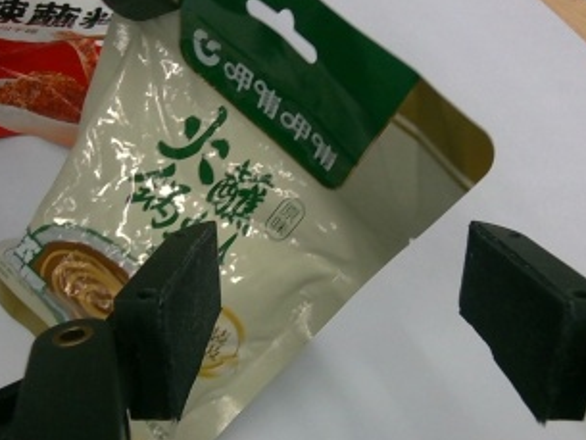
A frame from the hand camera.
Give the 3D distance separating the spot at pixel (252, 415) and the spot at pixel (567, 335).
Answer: Roughly 139 mm.
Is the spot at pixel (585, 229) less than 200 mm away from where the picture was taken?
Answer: No.
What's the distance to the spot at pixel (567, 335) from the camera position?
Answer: Close to 67 mm.
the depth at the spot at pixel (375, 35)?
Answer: Maybe 288 mm.
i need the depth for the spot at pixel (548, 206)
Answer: It's 243 mm away.
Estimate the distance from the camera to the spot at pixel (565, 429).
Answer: Roughly 188 mm.
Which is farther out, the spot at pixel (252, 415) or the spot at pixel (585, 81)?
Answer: That's the spot at pixel (585, 81).
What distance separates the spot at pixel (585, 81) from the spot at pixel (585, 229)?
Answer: Somewhere around 129 mm.
